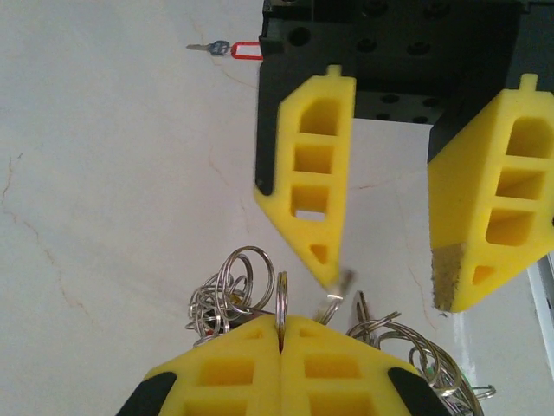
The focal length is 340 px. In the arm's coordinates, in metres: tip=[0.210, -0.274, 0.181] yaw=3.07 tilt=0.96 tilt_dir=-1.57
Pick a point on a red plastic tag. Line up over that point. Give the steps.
Red plastic tag: pixel (234, 48)
Where the gripper would land: (309, 371)
Error right in the picture ≈ -0.069 m
Error up in the picture ≈ 0.342 m
Picture right, in the arm's axes = (cos(yaw), sin(yaw)) = (cos(3.07), sin(3.07)) = (-0.997, 0.072)
Picture up, in the arm's axes = (-sin(yaw), cos(yaw)) = (-0.072, -0.997)
Move = error right × picture right + error up × picture up = -0.069 × (-0.997, 0.072) + 0.342 × (-0.072, -0.997) = (0.044, -0.346) m
New position = tip + move = (0.210, -0.274) + (0.044, -0.346) = (0.254, -0.620) m
Length of the move = √(0.044² + (-0.346)²) = 0.349 m
Lined up to begin with (within 0.02 m)? 0.349 ≥ 0.02, so no
